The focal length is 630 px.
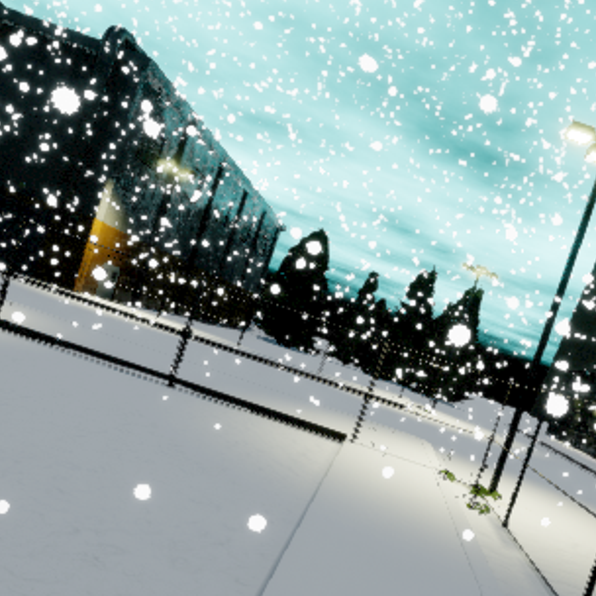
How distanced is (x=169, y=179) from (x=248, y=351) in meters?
20.0

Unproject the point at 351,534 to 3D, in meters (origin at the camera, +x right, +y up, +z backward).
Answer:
(0.76, -3.31, -8.36)

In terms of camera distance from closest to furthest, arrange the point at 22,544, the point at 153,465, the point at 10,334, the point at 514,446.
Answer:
the point at 22,544 < the point at 153,465 < the point at 10,334 < the point at 514,446

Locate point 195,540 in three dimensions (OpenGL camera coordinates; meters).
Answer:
(-1.13, -2.76, -7.01)

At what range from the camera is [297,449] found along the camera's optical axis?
14090 millimetres

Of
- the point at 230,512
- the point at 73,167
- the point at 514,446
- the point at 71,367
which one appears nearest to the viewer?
the point at 230,512

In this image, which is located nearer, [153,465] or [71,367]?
[153,465]

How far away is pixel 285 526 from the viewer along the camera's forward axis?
8.38 m

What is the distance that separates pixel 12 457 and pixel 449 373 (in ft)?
191

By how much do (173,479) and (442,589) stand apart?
4.15 metres

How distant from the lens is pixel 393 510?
1037 cm

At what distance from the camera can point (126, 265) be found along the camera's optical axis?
51.5 meters

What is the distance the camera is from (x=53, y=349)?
17927 millimetres

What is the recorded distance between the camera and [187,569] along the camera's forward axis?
618 cm

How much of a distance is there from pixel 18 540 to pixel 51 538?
11.9 inches

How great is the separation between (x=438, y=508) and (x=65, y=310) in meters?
24.6

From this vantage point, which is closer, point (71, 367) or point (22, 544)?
point (22, 544)

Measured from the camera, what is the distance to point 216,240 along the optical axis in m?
70.2

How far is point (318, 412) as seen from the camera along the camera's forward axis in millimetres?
20819

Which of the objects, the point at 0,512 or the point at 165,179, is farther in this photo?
the point at 165,179

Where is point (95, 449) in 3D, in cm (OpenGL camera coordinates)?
(-291, -229, -954)

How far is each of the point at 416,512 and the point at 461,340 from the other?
267 inches

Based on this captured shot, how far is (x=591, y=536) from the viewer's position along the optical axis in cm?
1480
